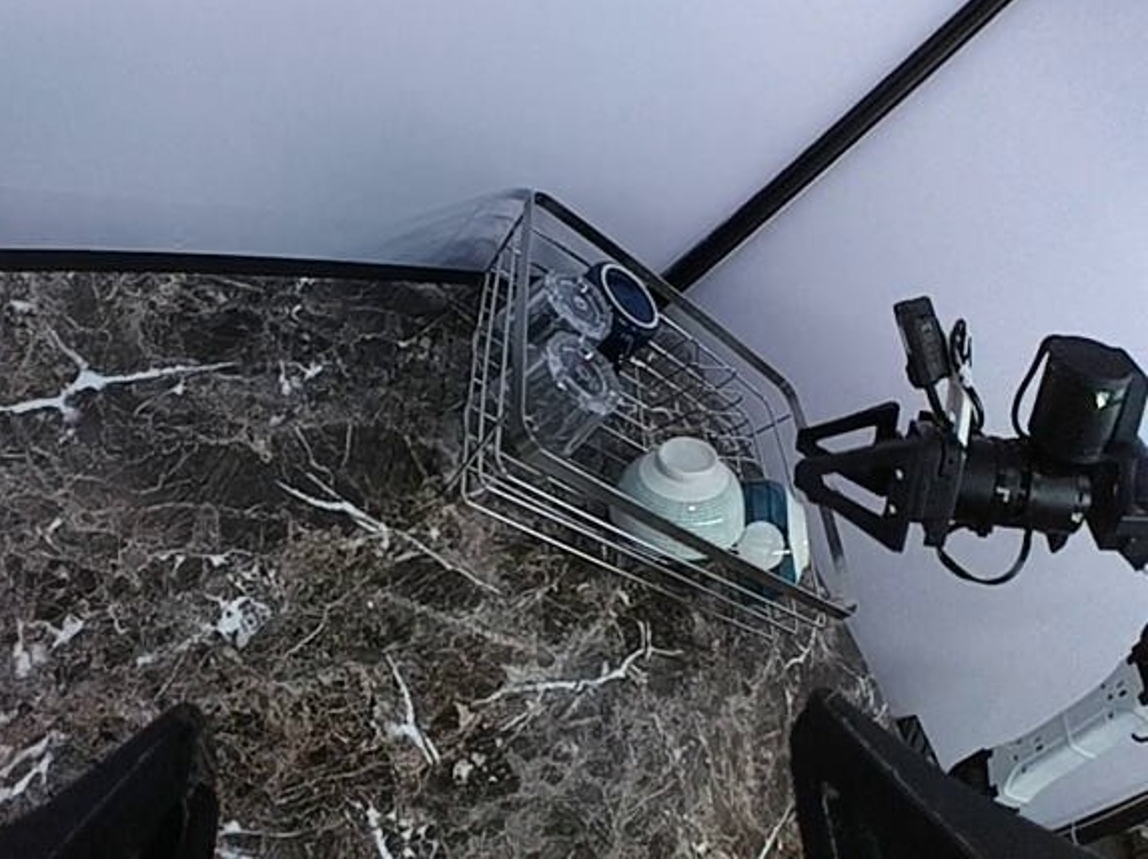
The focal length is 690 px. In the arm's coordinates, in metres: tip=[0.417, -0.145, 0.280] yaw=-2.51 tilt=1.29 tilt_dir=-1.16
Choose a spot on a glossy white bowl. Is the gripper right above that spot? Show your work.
Glossy white bowl: pixel (678, 479)
Where the gripper would land: (155, 832)
Gap right in the picture ≈ 0.287 m
Gap up in the picture ≈ 0.274 m
Picture right, in the arm's axes = (cos(yaw), sin(yaw)) = (cos(-2.51), sin(-2.51)) = (-0.807, -0.590)
Picture up, in the arm's axes = (-sin(yaw), cos(yaw)) = (0.590, -0.807)
Move = gap right × picture right + gap up × picture up = 0.287 × (-0.807, -0.590) + 0.274 × (0.590, -0.807) = (-0.070, -0.390) m
Target = tip + move = (0.417, -0.145) + (-0.070, -0.390) = (0.347, -0.535) m
Distance to move = √((-0.070)² + (-0.390)²) = 0.396 m
Lined up (within 0.02 m)? 0.396 ≥ 0.02, so no
